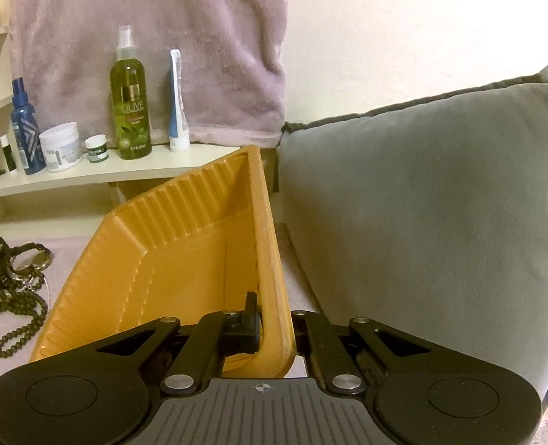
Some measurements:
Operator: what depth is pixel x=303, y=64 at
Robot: Around 38.7 cm.
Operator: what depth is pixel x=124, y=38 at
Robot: Around 26.3 cm.
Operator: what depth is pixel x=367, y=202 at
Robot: Around 22.7 cm.
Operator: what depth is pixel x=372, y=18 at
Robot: Around 34.7 cm.
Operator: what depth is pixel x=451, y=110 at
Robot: Around 18.1 cm.
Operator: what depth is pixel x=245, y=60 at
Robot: Around 32.9 cm.
